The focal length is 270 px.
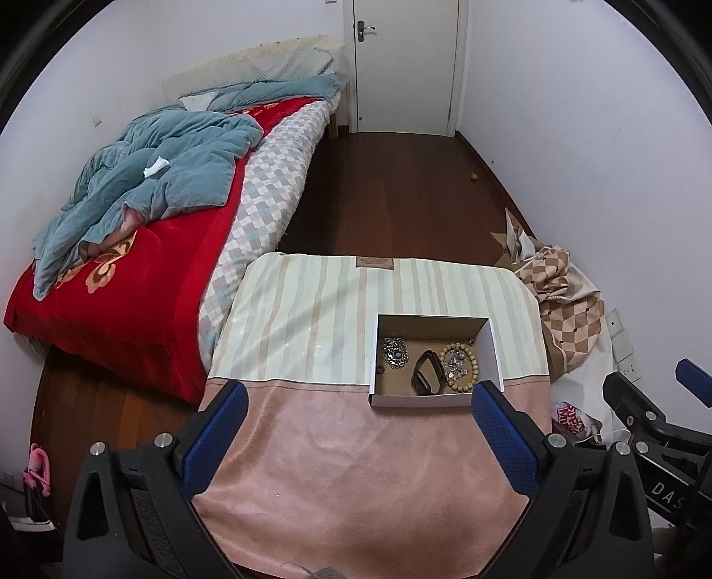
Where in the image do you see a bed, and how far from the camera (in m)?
(133, 249), 0.530 m

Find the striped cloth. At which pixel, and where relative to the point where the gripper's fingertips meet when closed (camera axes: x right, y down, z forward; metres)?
(311, 312), offset (-0.081, -0.017, 0.339)

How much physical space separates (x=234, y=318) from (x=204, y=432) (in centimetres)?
43.0

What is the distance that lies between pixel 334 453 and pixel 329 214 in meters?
1.206

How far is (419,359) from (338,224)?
1.030 metres

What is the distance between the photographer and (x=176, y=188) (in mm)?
569

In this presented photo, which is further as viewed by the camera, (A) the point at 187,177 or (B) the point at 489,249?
(B) the point at 489,249

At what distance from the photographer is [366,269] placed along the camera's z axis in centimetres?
52.1

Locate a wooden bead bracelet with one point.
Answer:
(457, 363)

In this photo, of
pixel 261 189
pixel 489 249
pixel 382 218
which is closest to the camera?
pixel 261 189

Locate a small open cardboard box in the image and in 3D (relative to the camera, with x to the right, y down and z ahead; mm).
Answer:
[493,352], at (194, 72, 352)

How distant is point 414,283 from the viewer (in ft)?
1.667

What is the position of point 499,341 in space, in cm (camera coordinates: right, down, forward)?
(24.9, 7.0, 43.3)

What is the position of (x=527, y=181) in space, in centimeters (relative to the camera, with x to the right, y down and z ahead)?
(89.1, -63.6, 113.3)

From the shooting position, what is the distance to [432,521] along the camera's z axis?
0.900 ft

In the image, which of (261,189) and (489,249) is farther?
(489,249)

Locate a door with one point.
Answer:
(405, 62)

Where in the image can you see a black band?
(426,372)

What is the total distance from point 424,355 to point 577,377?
64.3 cm

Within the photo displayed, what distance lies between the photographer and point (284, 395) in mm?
388

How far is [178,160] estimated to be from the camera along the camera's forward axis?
2.016ft

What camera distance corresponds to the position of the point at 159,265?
474 millimetres

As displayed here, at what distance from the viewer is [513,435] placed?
0.073 metres
